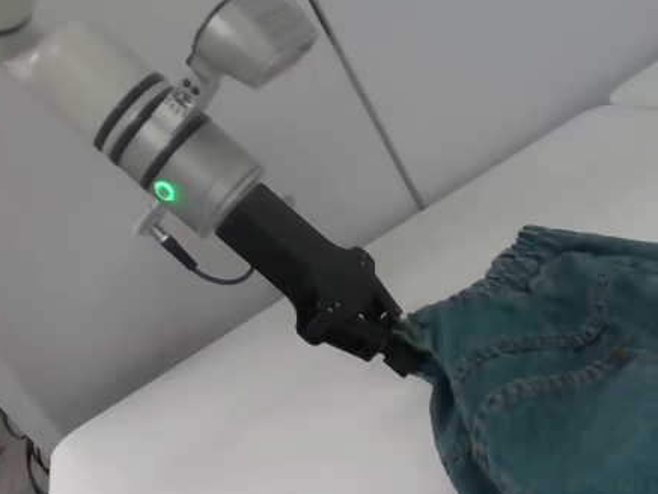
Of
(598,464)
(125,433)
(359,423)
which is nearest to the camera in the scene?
(598,464)

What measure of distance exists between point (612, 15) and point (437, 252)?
0.292m

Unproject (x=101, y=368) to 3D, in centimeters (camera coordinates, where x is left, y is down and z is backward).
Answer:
(20.7, 11.1, -84.0)

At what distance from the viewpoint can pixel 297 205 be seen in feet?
2.710

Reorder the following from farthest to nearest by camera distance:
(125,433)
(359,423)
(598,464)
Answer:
(125,433), (359,423), (598,464)

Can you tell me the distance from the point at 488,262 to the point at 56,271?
0.377 metres

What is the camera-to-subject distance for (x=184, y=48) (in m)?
0.753

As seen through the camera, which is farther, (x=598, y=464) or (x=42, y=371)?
(x=42, y=371)

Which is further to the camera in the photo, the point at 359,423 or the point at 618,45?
the point at 618,45

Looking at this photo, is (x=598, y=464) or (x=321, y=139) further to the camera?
(x=321, y=139)

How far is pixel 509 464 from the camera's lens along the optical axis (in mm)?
433

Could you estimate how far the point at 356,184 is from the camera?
0.833 m

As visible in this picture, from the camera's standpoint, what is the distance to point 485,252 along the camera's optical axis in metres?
0.699

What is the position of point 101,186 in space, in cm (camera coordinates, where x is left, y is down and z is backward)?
(19.3, -5.2, -78.6)

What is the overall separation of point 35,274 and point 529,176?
0.436 meters

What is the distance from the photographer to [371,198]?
0.841 meters

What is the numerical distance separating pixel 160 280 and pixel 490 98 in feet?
1.127

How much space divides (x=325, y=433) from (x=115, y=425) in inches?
10.65

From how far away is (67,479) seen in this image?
2.402ft

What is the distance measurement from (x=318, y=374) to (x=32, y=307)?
29.1 cm

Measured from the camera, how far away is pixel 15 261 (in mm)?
791

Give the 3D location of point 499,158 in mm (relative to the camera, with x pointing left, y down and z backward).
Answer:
(-161, -83, -860)

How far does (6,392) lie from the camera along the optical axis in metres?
1.653
